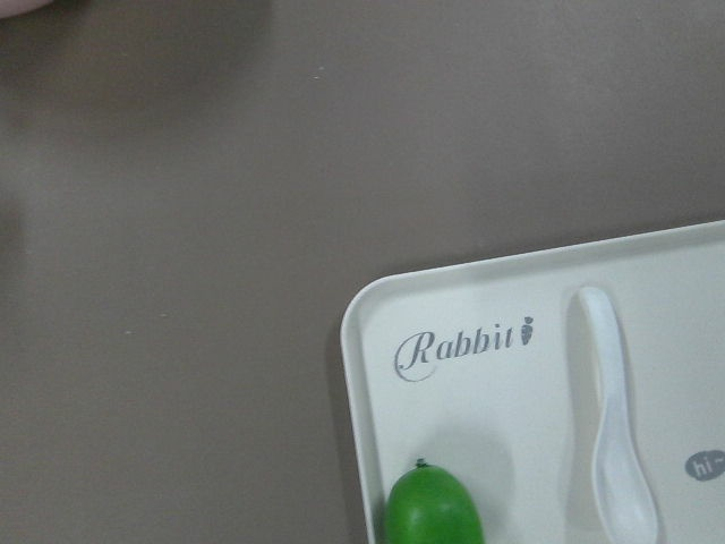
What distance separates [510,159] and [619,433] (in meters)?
0.18

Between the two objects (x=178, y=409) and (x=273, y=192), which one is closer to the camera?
(x=178, y=409)

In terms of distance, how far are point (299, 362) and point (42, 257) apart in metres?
0.17

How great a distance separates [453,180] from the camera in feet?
1.11

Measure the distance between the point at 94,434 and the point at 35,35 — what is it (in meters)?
0.26

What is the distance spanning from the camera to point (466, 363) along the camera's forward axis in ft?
1.03

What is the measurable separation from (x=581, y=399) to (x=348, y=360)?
142 millimetres

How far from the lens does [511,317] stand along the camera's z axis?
0.32m

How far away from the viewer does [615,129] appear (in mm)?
351

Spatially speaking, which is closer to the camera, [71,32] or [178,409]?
[178,409]

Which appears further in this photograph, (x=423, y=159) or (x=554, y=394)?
(x=423, y=159)

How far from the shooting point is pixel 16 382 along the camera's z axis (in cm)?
30.0

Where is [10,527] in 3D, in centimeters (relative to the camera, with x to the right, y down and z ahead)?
(-19.3, 13.8, 28.6)

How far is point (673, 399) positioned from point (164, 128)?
35.5 cm

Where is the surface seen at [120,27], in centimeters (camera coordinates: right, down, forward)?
(-15.8, -16.2, 34.3)

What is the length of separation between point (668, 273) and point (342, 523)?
0.25 metres

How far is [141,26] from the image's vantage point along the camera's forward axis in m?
0.34

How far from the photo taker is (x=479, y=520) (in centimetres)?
26.2

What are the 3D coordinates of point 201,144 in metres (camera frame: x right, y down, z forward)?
(-0.102, -0.082, 0.332)

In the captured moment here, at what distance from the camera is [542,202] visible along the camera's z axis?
338 mm

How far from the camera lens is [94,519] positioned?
28.9cm
